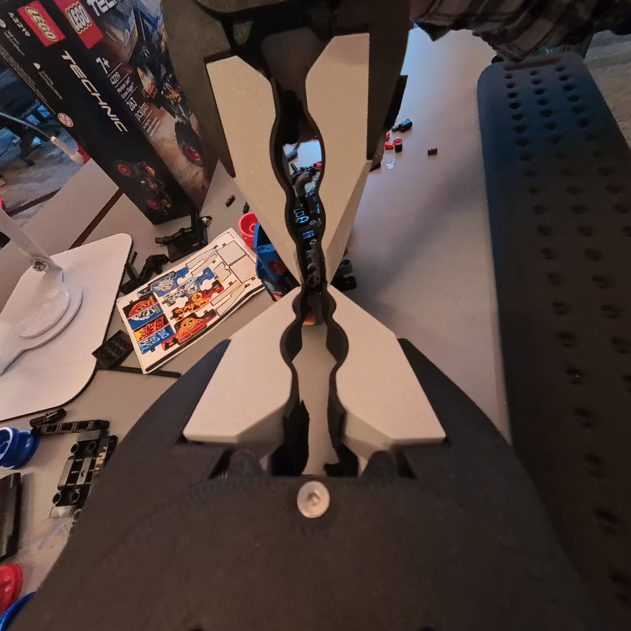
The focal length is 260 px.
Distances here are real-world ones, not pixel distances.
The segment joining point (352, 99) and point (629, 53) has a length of 247 centimetres.
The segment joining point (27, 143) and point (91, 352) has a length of 449 centimetres.
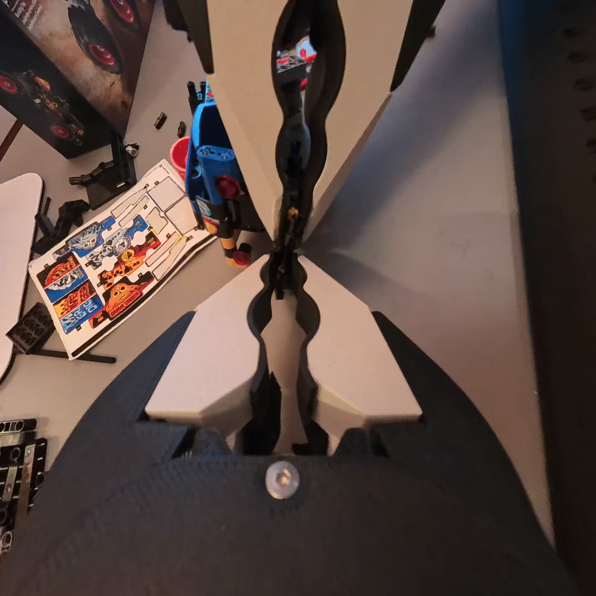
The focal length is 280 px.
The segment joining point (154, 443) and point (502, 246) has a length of 18 centimetres.
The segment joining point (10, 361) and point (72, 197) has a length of 15 centimetres.
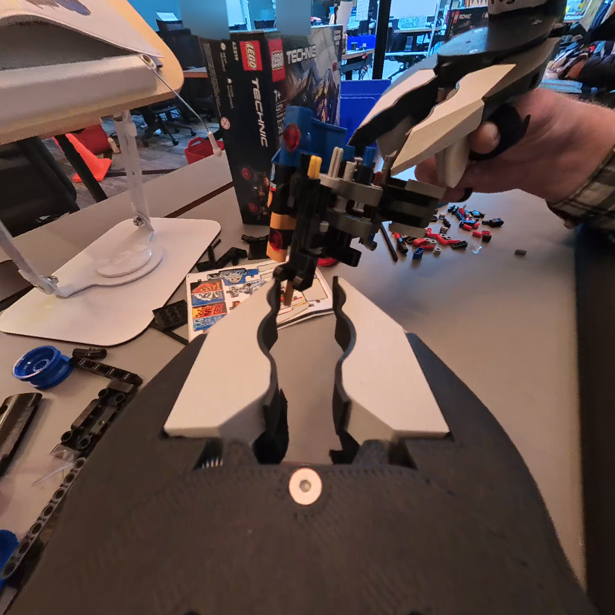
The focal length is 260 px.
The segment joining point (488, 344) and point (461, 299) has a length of 5 centimetres.
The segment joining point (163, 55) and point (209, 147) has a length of 236 centimetres.
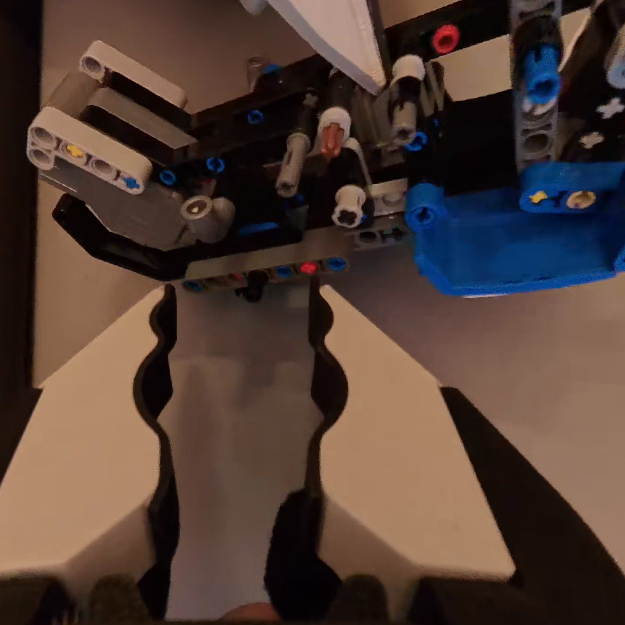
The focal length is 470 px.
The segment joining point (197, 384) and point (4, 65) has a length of 19 centimetres.
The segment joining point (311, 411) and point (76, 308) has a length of 11 centimetres.
